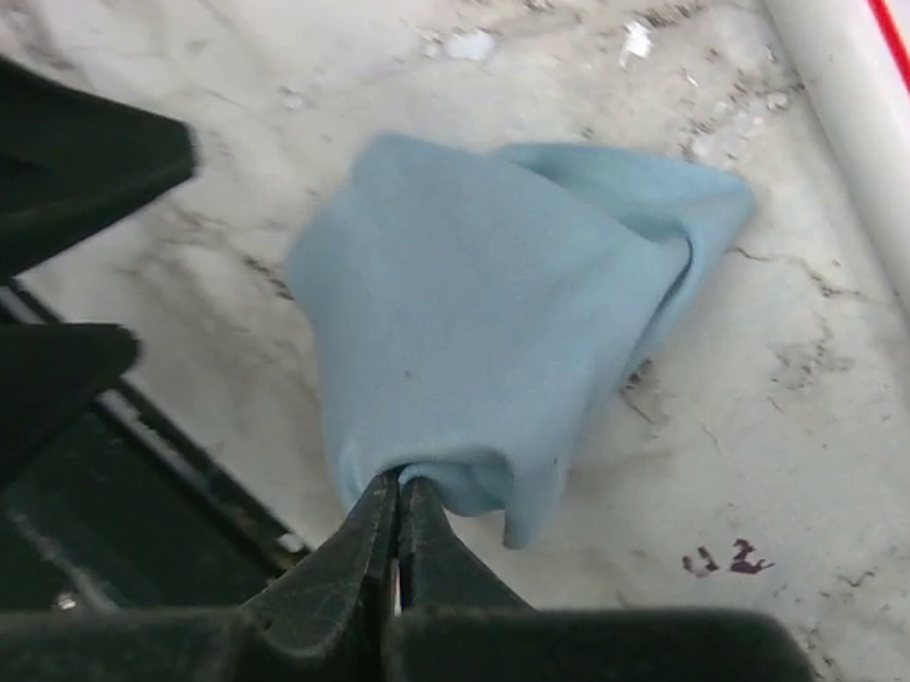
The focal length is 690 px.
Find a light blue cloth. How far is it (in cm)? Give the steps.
Position in the image: (483, 293)
Edges: (343, 498), (577, 146)
Apparent size = √((577 − 343)² + (498 − 146)²) = 423 px
Physical size ≈ 10.4 cm
Distance from the camera = focal length × physical size / apparent size = 690 × 10.4 / 423 = 17.0 cm
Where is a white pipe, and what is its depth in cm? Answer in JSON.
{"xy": [875, 46], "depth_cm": 12.3}
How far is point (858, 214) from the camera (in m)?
0.154
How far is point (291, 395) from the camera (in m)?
0.220
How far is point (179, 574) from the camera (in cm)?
25.7
